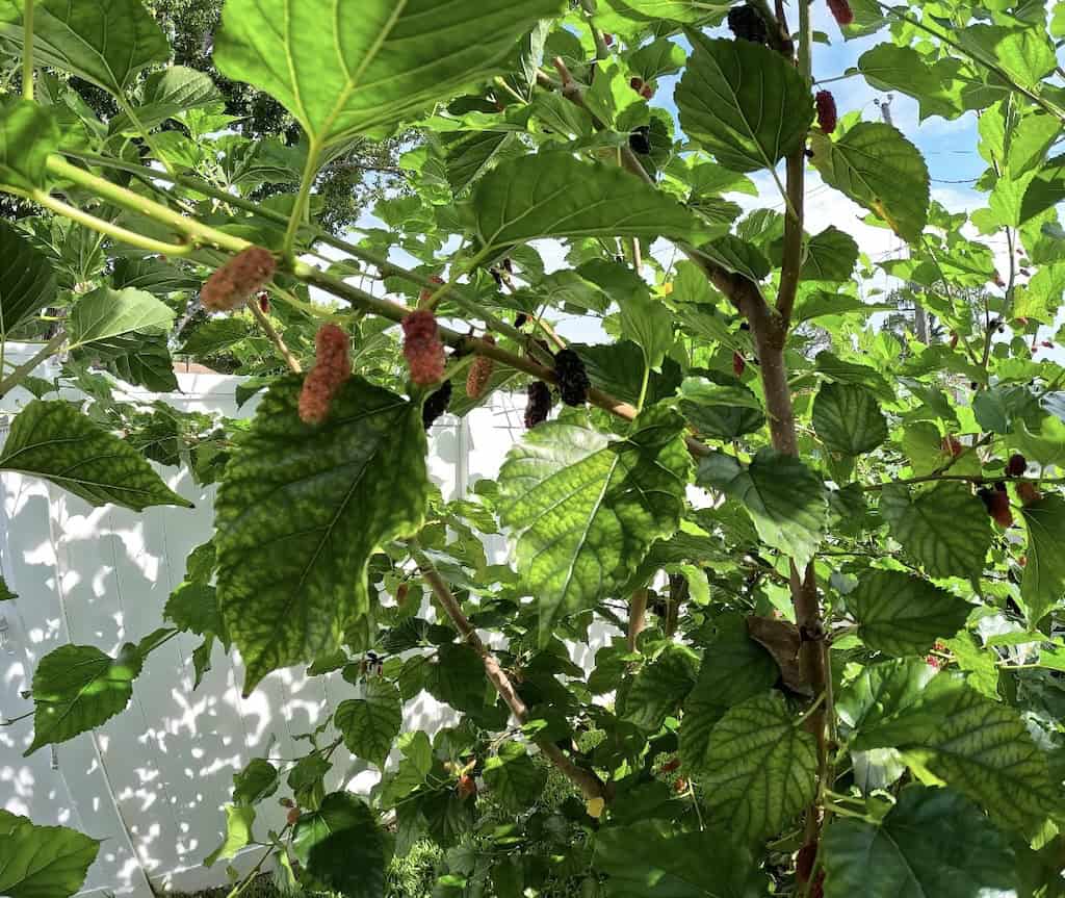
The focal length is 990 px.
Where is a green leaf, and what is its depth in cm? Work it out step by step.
Position in the image: (313, 519)
Opposite edges: (245, 693), (370, 385)
Size in pixels = sqrt((370 - 245)**2 + (693 - 385)**2) = 332 px
True size ~ 10.2 cm
Distance from the camera = focal length * true size / size in pixels = 990 * 10.2 / 332 = 30.4 cm
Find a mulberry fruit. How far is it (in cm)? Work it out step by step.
Position in the image: (325, 374)
Opposite edges: (310, 422), (338, 327)
Size in pixels = sqrt((338 - 310)**2 + (422 - 327)**2) = 99 px
True size ~ 3.1 cm
Distance from the camera = focal length * true size / size in pixels = 990 * 3.1 / 99 = 31.0 cm
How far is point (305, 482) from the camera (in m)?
0.31
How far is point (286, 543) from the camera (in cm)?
30.3
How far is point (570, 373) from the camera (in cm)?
38.5
